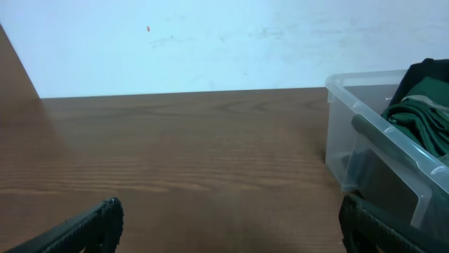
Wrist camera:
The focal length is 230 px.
> What is the projected distance from the fingertips to the container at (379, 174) along the approach direction? Answer in centimetres. Tell me briefly.
Still 12.6 cm.
> How far does the arm still need to advance before the fingertips are even with the green garment at (417, 115)? Answer in centimetres. Tell me briefly.
Still 10.8 cm.
> Am I to the right of the container, meaning I should slide left?
No.
